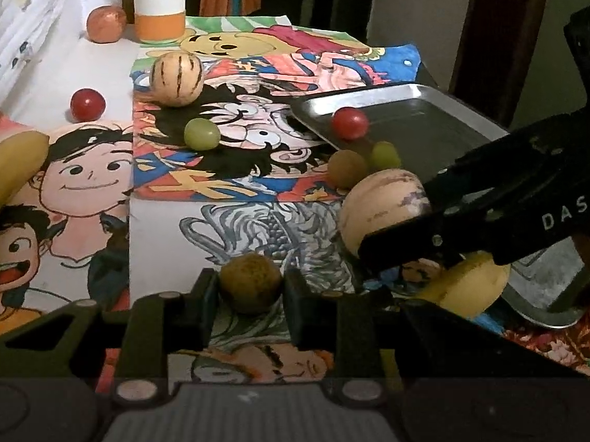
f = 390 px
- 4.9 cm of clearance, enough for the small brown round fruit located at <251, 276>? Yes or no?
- yes
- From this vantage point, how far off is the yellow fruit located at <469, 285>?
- 14.8 cm
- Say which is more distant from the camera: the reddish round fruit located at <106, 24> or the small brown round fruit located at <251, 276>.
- the reddish round fruit
